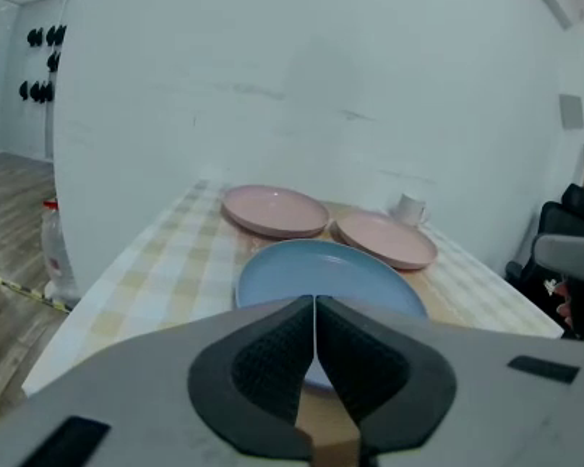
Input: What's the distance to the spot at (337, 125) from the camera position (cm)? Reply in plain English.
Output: 58.0 centimeters, roughly.
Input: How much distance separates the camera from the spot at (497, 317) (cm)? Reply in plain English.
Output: The depth is 30.4 centimeters.
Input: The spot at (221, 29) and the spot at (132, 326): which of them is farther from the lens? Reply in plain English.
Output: The spot at (221, 29).
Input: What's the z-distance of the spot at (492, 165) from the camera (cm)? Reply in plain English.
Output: Roughly 70.1 centimeters from the viewpoint.
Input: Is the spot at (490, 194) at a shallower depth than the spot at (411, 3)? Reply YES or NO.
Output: NO
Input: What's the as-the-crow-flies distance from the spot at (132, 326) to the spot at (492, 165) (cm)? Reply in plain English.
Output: Just about 121.2 centimeters.
